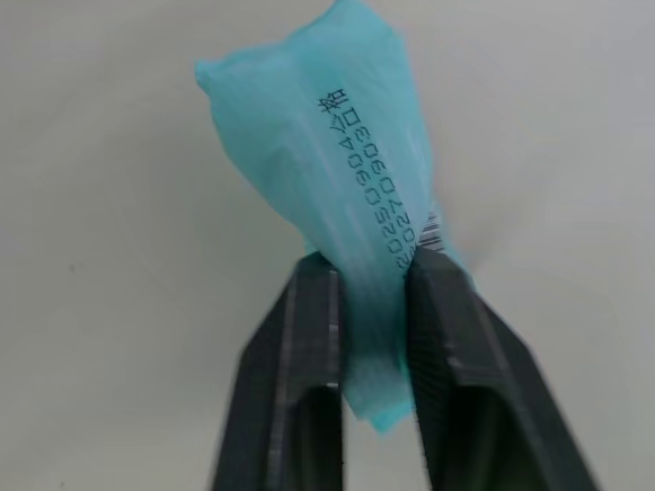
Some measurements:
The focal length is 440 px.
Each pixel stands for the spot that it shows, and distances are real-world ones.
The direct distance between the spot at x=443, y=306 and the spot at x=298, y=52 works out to 2.1 inches.
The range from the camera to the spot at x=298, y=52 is 3.3 inches.
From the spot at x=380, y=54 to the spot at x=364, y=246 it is 1.5 inches.
